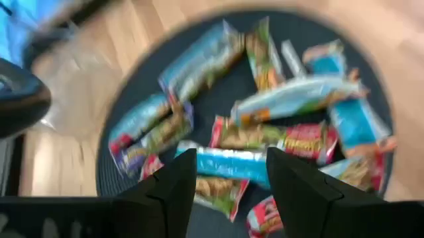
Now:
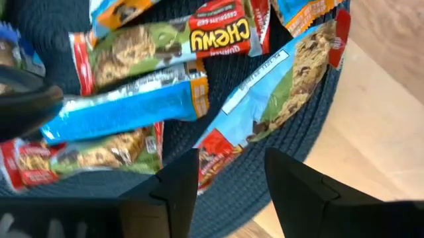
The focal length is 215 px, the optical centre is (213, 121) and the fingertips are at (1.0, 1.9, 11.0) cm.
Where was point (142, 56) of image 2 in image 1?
[253, 139]
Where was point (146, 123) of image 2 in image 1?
[237, 177]
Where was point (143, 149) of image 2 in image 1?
[228, 193]
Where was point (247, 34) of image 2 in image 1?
[318, 148]
